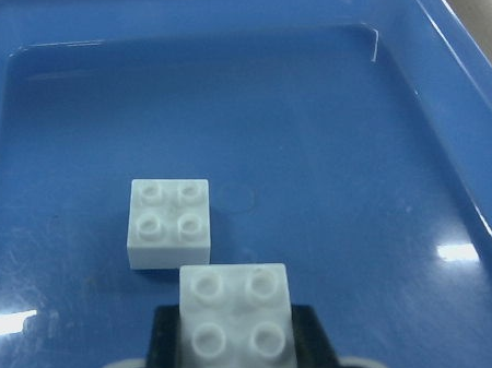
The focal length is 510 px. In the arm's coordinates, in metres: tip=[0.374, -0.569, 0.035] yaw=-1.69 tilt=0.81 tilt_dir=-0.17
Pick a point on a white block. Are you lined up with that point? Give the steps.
White block: at (168, 211)
Spot straight below the gripper: (234, 336)
Gap right in the picture ≈ -0.022 m
Gap up in the picture ≈ 0.054 m
Picture right, in the arm's axes = (cos(yaw), sin(yaw)) = (cos(-1.69), sin(-1.69)) = (-0.119, -0.993)
Picture up, in the arm's axes = (-sin(yaw), cos(yaw)) = (0.993, -0.119)
Move = gap right · picture right + gap up · picture up = -0.022 · (-0.119, -0.993) + 0.054 · (0.993, -0.119) = (0.056, 0.015) m
New position = tip + move = (0.374, -0.569) + (0.056, 0.015) = (0.430, -0.554) m
Length of the move = √(0.056² + 0.015²) = 0.058 m
Lined up (within 0.02 m)? 0.058 ≥ 0.02, so no
